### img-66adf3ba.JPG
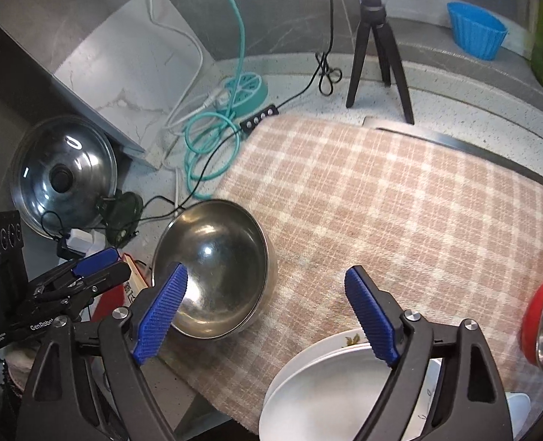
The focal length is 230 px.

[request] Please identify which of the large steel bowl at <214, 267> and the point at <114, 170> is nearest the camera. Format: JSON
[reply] {"result": "large steel bowl at <214, 267>"}
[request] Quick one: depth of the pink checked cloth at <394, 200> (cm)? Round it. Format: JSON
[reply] {"result_cm": 23}
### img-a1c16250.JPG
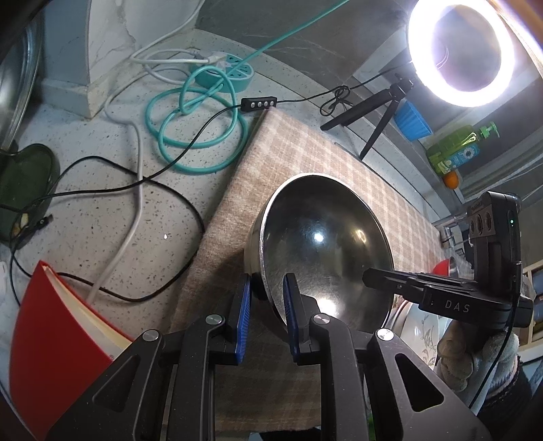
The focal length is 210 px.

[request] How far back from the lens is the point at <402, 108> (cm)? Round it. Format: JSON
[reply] {"result_cm": 40}
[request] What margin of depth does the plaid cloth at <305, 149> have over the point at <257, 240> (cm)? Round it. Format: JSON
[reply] {"result_cm": 16}
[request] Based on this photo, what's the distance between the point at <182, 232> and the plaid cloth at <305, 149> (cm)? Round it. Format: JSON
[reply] {"result_cm": 20}
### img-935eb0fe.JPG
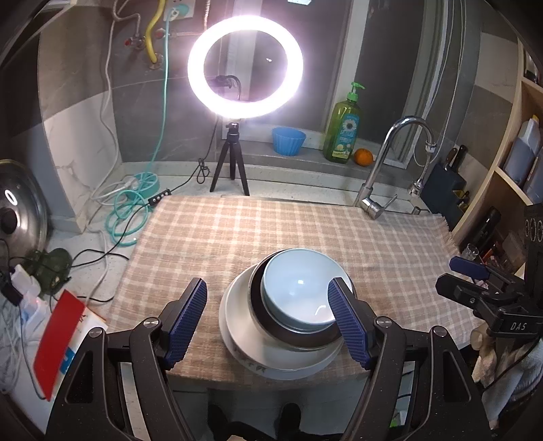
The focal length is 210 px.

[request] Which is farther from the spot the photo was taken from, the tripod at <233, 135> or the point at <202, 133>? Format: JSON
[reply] {"result": "point at <202, 133>"}
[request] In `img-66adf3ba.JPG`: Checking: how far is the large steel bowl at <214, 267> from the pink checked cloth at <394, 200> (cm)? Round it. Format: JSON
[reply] {"result_cm": 21}
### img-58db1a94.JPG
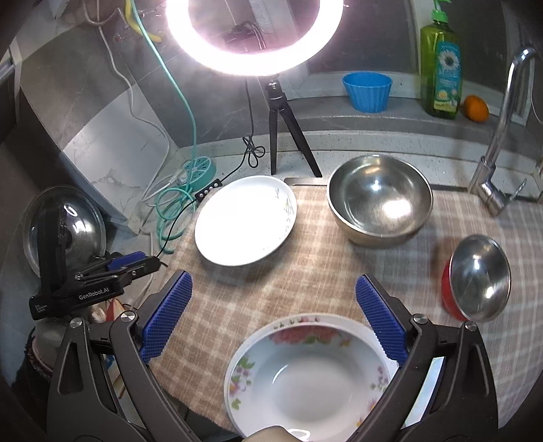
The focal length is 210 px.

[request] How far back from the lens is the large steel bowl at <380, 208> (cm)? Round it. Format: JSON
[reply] {"result_cm": 28}
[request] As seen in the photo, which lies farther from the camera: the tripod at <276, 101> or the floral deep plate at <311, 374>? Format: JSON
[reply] {"result": "tripod"}
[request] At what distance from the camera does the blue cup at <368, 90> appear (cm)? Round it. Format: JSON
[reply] {"result_cm": 33}
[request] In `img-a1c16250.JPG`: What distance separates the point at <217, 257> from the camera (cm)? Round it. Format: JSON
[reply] {"result_cm": 18}
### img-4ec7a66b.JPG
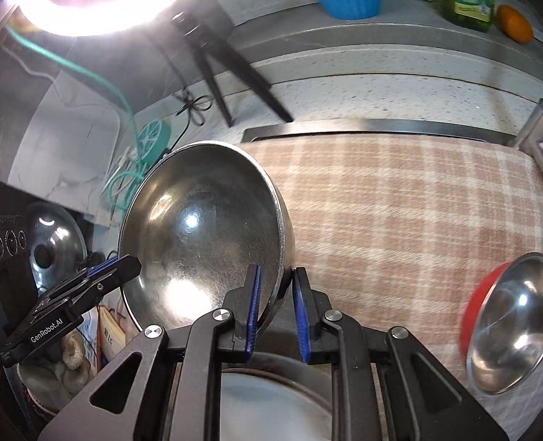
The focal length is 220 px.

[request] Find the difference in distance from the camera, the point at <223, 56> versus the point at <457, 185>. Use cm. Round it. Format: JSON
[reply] {"result_cm": 4}
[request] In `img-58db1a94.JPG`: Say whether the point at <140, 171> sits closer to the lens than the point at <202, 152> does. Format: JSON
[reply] {"result": true}
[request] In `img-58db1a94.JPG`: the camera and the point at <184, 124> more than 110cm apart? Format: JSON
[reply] {"result": false}
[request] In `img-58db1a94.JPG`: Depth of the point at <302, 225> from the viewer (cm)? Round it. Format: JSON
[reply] {"result_cm": 33}
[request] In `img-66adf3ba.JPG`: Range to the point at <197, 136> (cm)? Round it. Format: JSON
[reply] {"result_cm": 44}
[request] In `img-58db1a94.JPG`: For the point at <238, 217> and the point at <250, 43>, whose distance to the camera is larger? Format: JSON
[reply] {"result": "point at <238, 217>"}
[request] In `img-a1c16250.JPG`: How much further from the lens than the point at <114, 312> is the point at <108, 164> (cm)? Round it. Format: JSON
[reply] {"result_cm": 4}
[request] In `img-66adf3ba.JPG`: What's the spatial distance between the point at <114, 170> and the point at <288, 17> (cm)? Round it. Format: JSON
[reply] {"result_cm": 52}
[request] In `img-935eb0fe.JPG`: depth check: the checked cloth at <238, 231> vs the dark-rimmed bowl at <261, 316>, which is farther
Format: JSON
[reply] {"result": "checked cloth"}
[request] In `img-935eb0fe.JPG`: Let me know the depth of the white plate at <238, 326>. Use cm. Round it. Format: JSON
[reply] {"result_cm": 26}
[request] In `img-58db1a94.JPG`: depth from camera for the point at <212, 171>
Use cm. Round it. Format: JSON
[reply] {"result_cm": 53}
